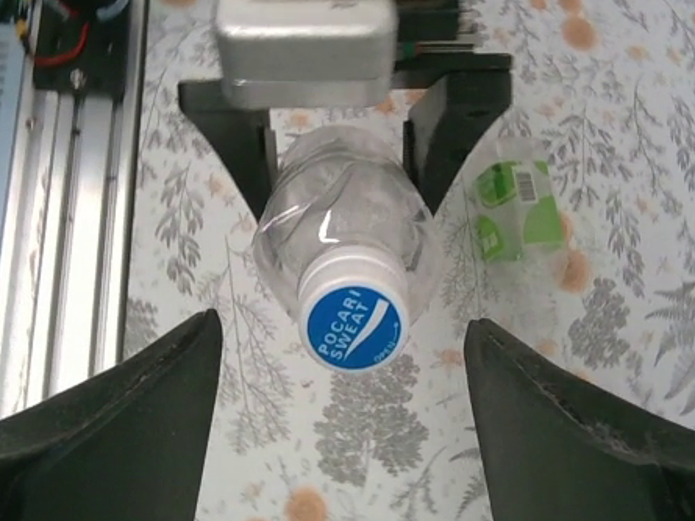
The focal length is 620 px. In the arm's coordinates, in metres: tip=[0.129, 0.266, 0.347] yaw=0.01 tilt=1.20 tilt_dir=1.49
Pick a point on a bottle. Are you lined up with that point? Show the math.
Bottle: at (349, 253)
Going straight down, the gripper lands at: (334, 338)
Error right in the picture ≈ 0.004 m
Error up in the picture ≈ 0.023 m
Picture right, in the arm's axes = (cos(yaw), sin(yaw)) = (cos(0.01), sin(0.01)) = (1.000, 0.010)
Picture up, in the arm's axes = (-sin(yaw), cos(yaw)) = (-0.010, 1.000)
Move = error right * picture right + error up * picture up = 0.004 * (1.000, 0.010) + 0.023 * (-0.010, 1.000) = (0.004, 0.023) m
Goal = tip + move = (0.129, 0.266) + (0.004, 0.023) = (0.133, 0.289) m
Length of the move = sqrt(0.004^2 + 0.023^2) = 0.023 m
Lined up (within 0.02 m)? 0.023 >= 0.02, so no
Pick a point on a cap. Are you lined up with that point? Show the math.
Cap: at (352, 289)
Going straight down, the gripper lands at: (334, 338)
Error right in the picture ≈ 0.003 m
Error up in the picture ≈ 0.011 m
Picture right, in the arm's axes = (cos(yaw), sin(yaw)) = (cos(0.01), sin(0.01)) = (1.000, 0.010)
Picture up, in the arm's axes = (-sin(yaw), cos(yaw)) = (-0.010, 1.000)
Move = error right * picture right + error up * picture up = 0.003 * (1.000, 0.010) + 0.011 * (-0.010, 1.000) = (0.003, 0.011) m
Goal = tip + move = (0.129, 0.266) + (0.003, 0.011) = (0.132, 0.277) m
Length of the move = sqrt(0.003^2 + 0.011^2) = 0.011 m
Lined up (within 0.02 m)? 0.011 < 0.02, so yes
